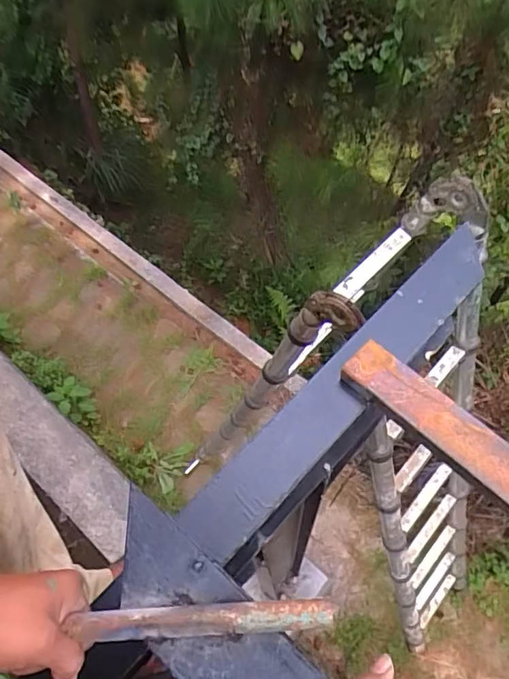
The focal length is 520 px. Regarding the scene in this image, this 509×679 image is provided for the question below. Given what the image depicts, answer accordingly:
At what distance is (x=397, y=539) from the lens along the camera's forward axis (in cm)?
160.2

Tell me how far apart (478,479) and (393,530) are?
107.0 cm

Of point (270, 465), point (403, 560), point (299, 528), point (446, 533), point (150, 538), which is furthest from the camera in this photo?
point (446, 533)

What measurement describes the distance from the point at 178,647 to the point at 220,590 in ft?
0.161

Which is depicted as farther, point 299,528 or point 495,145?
point 495,145

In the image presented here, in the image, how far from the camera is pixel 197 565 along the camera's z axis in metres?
0.422

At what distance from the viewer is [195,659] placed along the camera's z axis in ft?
1.277

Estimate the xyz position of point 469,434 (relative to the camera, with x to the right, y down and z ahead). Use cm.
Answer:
(24.4, 10.8, 59.0)

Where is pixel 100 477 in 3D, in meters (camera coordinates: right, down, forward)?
(-0.770, 0.692, 2.591)

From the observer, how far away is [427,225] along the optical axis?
47.49 inches

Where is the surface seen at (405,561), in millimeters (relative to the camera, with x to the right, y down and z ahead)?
(524, 768, 1793)

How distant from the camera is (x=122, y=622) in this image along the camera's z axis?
15.22 inches

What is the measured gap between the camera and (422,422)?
60.1 centimetres

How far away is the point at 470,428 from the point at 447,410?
32 mm

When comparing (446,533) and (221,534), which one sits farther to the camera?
(446,533)

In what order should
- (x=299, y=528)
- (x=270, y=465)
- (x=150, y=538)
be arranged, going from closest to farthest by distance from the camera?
(x=150, y=538), (x=270, y=465), (x=299, y=528)

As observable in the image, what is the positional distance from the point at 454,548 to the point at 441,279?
1.959m

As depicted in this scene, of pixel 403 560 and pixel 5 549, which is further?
pixel 403 560

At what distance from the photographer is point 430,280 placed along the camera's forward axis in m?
0.731

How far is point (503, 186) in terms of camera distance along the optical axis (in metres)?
2.533

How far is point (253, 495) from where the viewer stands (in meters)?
0.592

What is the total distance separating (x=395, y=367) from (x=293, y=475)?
7.10 inches

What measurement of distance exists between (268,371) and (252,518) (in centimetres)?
76.5
